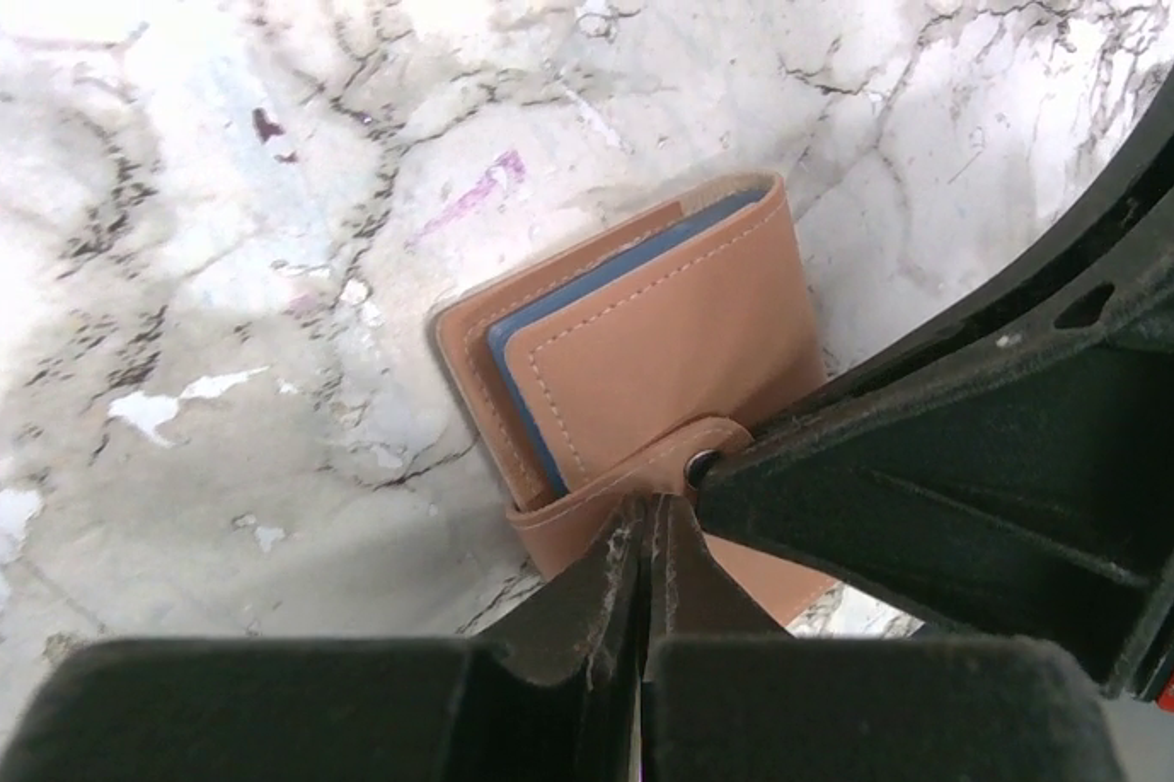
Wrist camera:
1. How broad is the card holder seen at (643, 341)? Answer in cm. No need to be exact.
5cm
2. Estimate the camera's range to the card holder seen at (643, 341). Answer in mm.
141mm
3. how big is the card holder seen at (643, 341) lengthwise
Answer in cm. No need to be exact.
7cm
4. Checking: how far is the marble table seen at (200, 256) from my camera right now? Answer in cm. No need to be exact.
11cm
